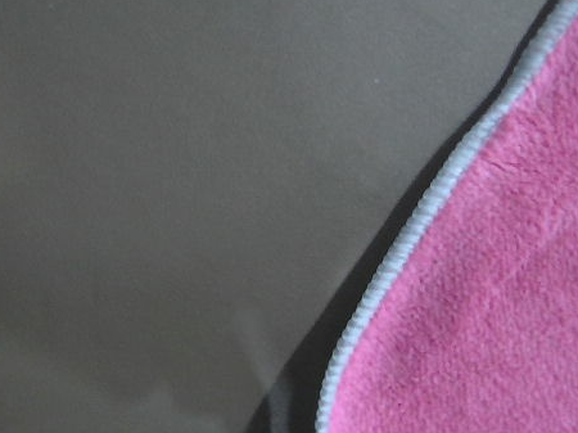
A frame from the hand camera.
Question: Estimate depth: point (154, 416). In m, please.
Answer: Approximately 0.168m.

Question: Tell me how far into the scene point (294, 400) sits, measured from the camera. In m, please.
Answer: Approximately 0.171m.

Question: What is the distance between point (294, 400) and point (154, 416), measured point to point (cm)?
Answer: Approximately 3.9cm.

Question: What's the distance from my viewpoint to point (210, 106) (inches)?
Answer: Approximately 6.3in.

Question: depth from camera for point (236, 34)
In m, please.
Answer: Approximately 0.160m.

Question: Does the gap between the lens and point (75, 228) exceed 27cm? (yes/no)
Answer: No.

